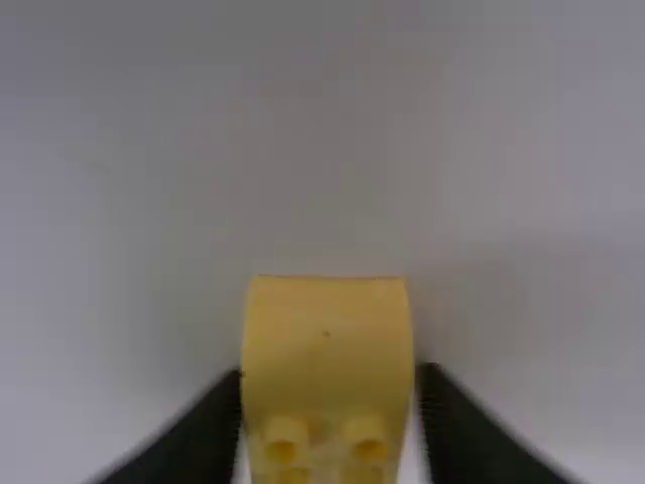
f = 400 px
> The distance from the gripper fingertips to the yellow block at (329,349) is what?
About 27 millimeters.
